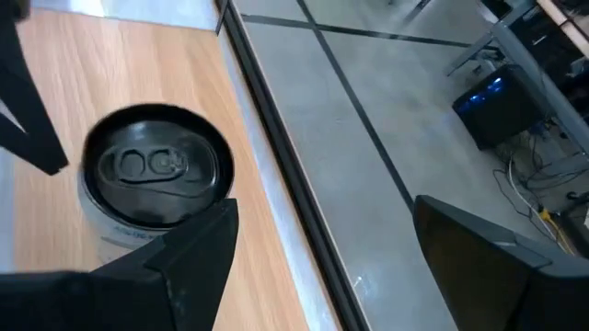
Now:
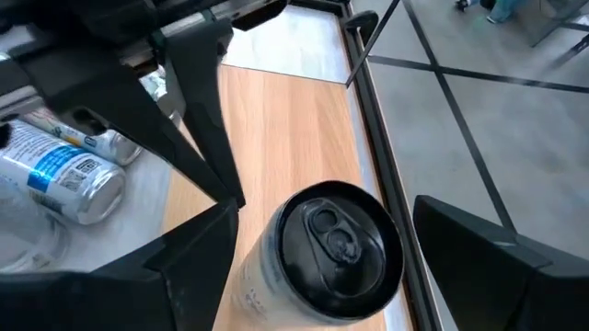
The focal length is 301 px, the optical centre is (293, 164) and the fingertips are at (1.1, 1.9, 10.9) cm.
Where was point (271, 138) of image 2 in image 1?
[140, 91]
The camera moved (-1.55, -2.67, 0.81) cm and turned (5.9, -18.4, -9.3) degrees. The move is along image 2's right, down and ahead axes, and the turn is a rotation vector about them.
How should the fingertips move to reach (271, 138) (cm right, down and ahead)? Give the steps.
Same point in image 1: (140, 91)
Lens distortion: small
Corrected for the turn = (140, 91) rotated by (-5.9, 18.4, 9.3) degrees = (259, 115)
Parallax in y = 115 − 138 = -23 px
Pixels from centre = 115 − 164 = -49 px
Depth = (focal length × move down − pixels from centre × move ahead) / parallax = (301 × (-2.67) − (-49) × 0.81) / (-23) = (-803.67 − (-39.69)) / (-23) = -763.98 / (-23) = 33.2 cm
Right of the camera = (x − centre x) × depth / focal length = (271 − 293) × 33.2 / 301 = -2.4 cm
Down from the camera = (y − centre y) × depth / focal length = (138 − 164) × 33.2 / 301 = -2.9 cm
From the fingertips = (right, down, depth) − fingertips = (-2.4, -2.9, 33.2) − (1.1, 1.9, 10.9) = (-3.5, -4.8, 22.3) cm
Between the fingers? no
